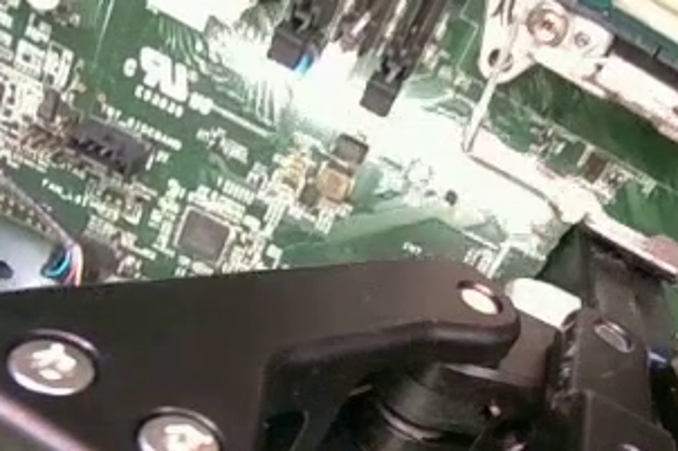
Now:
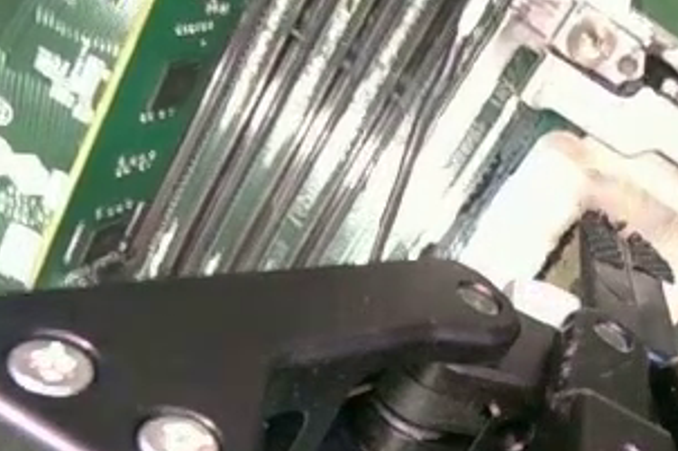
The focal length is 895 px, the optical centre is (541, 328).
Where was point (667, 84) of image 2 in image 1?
out of view
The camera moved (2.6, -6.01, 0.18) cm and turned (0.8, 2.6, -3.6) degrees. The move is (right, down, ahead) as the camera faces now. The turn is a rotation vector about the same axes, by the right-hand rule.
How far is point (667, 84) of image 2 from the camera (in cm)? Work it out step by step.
Same point in image 1: out of view, so can't triangulate
Depth by eye: about 15.9 cm
